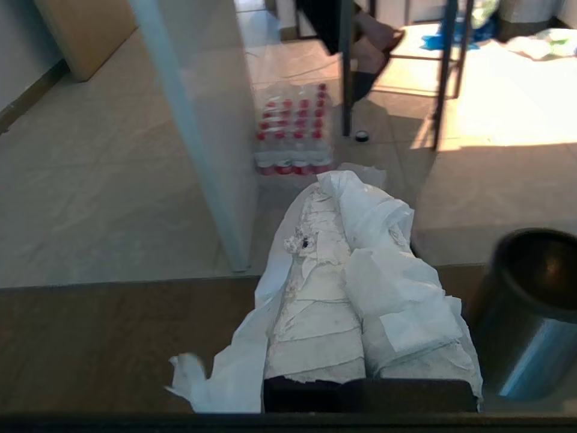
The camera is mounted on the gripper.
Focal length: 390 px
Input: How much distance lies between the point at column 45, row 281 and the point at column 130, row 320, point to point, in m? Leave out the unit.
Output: 0.35
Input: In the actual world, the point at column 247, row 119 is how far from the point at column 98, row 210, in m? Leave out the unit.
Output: 0.63
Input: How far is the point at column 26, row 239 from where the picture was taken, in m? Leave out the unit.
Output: 1.34
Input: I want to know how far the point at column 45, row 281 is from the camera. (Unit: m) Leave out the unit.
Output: 1.20
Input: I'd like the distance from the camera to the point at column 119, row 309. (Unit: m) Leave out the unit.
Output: 1.09
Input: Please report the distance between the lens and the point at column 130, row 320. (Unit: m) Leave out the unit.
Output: 1.05
